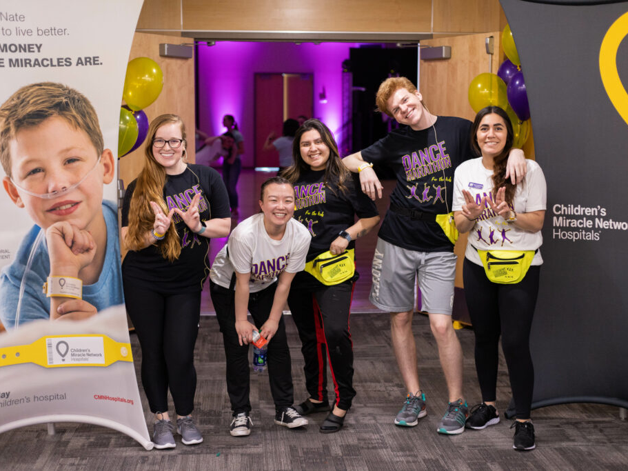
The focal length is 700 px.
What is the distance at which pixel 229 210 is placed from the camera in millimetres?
3098

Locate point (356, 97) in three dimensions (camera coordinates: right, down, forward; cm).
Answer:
(106, -343, 1746)

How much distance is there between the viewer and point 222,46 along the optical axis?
59.8 ft

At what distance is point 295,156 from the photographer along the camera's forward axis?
10.5ft

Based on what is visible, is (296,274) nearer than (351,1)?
Yes

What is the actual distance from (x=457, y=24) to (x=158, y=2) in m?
2.18

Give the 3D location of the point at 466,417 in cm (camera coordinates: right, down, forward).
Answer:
(72, 86, 332)

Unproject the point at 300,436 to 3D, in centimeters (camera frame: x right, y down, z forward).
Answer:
(-6, 91, 319)

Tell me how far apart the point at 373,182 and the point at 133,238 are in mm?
1053

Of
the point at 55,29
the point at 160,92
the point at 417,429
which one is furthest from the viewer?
the point at 160,92

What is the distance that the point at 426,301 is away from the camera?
3.27m

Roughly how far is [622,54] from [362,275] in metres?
3.90

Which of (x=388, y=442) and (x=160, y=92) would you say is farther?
(x=160, y=92)

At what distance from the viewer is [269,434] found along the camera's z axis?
10.5ft

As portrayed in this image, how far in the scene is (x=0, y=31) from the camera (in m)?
2.73

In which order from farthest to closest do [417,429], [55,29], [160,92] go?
[160,92] → [417,429] → [55,29]

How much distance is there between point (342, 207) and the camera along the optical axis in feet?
10.5

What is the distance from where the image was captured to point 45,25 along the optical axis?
2751 millimetres

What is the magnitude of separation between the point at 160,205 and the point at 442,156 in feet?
4.15

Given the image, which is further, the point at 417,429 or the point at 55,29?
the point at 417,429

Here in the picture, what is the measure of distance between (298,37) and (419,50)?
914 millimetres

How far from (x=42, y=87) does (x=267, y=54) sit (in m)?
16.1

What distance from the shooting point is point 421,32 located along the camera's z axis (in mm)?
5245
